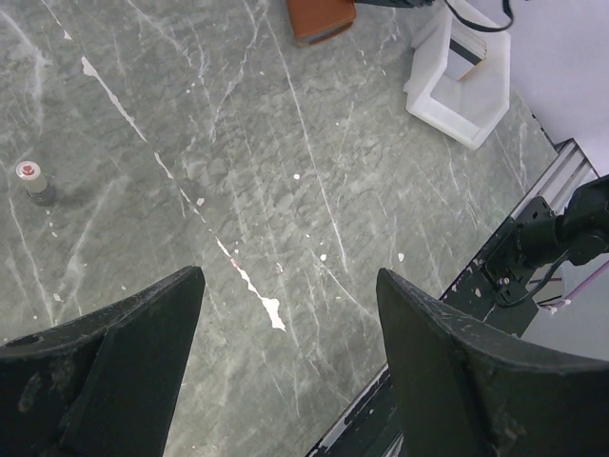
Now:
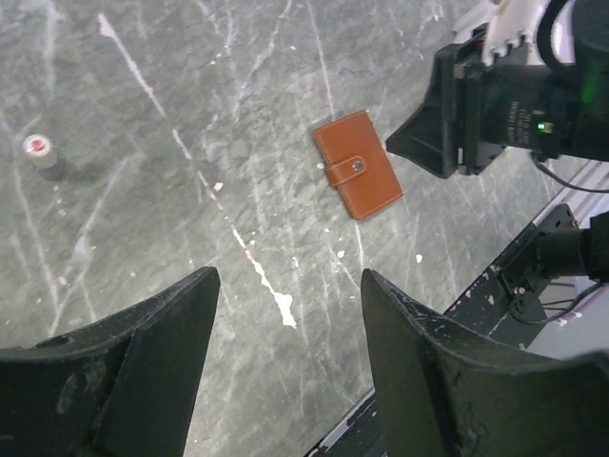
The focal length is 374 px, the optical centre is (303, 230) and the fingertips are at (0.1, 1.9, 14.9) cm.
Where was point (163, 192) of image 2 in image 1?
[148, 210]
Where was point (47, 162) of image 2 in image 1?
[37, 186]
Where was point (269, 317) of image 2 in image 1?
[258, 321]
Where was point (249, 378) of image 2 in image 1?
[243, 382]
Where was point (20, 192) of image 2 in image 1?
[15, 218]
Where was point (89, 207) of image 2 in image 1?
[80, 227]
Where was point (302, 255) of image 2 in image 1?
[285, 260]
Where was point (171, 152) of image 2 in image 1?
[154, 173]
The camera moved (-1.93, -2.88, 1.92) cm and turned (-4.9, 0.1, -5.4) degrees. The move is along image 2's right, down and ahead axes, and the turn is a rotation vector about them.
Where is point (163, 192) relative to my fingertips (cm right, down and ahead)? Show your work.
Same point in image 1: (148, 210)
Lens distortion: small
Corrected for the turn = (148, 210) rotated by (4.9, -0.1, 5.4) degrees = (150, 163)
Parallax in y = 163 - 192 = -29 px
Pixels from centre = 163 - 230 = -67 px
Depth = (focal length × move down - pixels from centre × move ahead) / parallax = (374 × (-2.88) - (-67) × 1.92) / (-29) = (-1077.12 - (-128.64)) / (-29) = -948.48 / (-29) = 32.7 cm
Right of the camera = (x - centre x) × depth / focal length = (163 - 303) × 32.7 / 374 = -12.2 cm
Down from the camera = (y - centre y) × depth / focal length = (192 - 230) × 32.7 / 374 = -3.3 cm
Offset = (right, down, depth) - fingertips = (-12.2, -3.3, 32.7) - (0.1, 1.9, 14.9) = (-12.3, -5.2, 17.8) cm
Between the fingers? no
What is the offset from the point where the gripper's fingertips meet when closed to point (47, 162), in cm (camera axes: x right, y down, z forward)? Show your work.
Same point in image 1: (37, 186)
Lens distortion: small
Corrected for the turn = (37, 186) rotated by (4.9, -0.1, 5.4) degrees = (38, 128)
Parallax in y = 128 - 162 = -34 px
Pixels from centre = 128 - 230 = -102 px
Depth = (focal length × move down - pixels from centre × move ahead) / parallax = (374 × (-2.88) - (-102) × 1.92) / (-34) = (-1077.12 - (-195.84)) / (-34) = -881.28 / (-34) = 25.9 cm
Right of the camera ≈ -18.0 cm
Down from the camera ≈ -4.8 cm
Offset = (right, down, depth) - fingertips = (-18.0, -4.8, 25.9) - (0.1, 1.9, 14.9) = (-18.1, -6.7, 11.0) cm
Between the fingers? no
